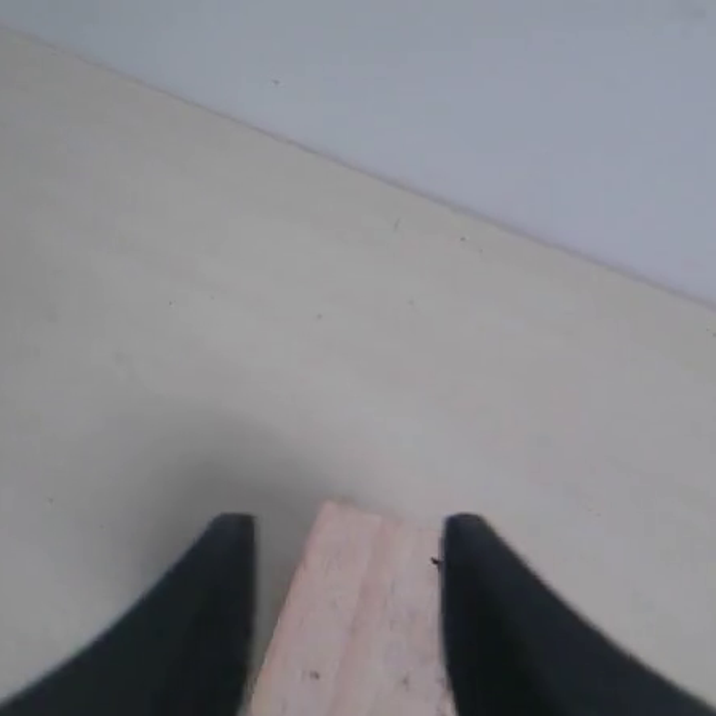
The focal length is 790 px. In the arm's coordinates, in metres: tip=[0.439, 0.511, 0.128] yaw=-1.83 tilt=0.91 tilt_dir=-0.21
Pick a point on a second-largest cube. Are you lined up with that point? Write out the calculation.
Second-largest cube: pixel (365, 633)
Going straight down, the gripper lands at: (356, 672)
Offset right in the picture ≈ 0.003 m
Offset up in the picture ≈ 0.010 m
Picture right, in the arm's axes = (cos(yaw), sin(yaw)) = (cos(-1.83), sin(-1.83)) = (-0.256, -0.967)
Picture up, in the arm's axes = (-sin(yaw), cos(yaw)) = (0.967, -0.256)
Move = offset right × picture right + offset up × picture up = 0.003 × (-0.256, -0.967) + 0.010 × (0.967, -0.256) = (0.009, -0.005) m
Goal = tip + move = (0.439, 0.511) + (0.009, -0.005) = (0.448, 0.506) m
Distance to move = √(0.009² + (-0.005)²) = 0.010 m
Lined up (within 0.02 m)? 0.010 < 0.02, so yes
